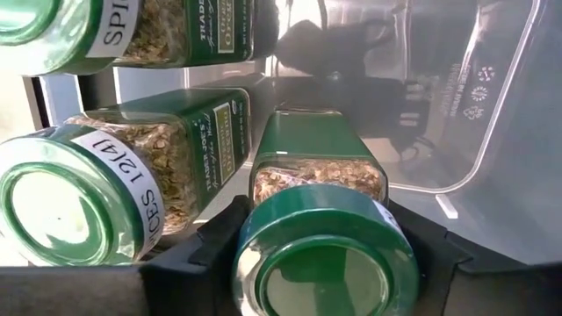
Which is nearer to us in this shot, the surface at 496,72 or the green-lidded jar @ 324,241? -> The green-lidded jar @ 324,241
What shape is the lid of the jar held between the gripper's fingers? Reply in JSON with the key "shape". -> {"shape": "round"}
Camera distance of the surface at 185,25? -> 0.089 m
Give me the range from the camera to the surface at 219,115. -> 0.126 m
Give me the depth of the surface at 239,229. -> 0.076 m
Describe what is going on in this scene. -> A dark gripper is holding a spice jar with a green lid above a clear plastic bin. Two similar jars of dried brownish contents lie to the left, with their green lids facing the camera. The part of the bin on the right is empty apart from shadows and some molded markings.
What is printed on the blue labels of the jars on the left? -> The labels aren't blue; they're green and white, with text including "Trader Joe's".
